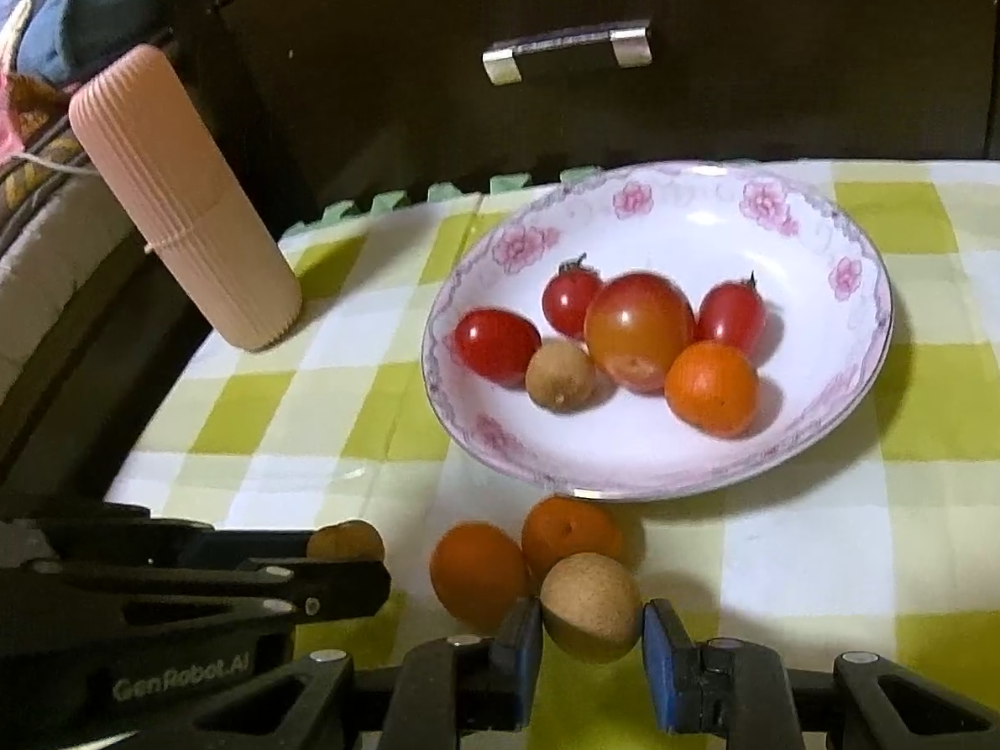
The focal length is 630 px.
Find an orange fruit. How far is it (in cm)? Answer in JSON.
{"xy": [710, 386], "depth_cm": 19.7}
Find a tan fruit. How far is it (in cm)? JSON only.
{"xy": [589, 595], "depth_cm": 13.4}
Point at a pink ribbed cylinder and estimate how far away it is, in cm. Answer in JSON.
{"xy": [142, 132], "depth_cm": 20.0}
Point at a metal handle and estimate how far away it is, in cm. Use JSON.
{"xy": [608, 44], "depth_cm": 25.8}
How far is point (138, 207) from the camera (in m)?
0.23
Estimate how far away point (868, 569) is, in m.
0.18
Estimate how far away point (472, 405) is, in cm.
23.1
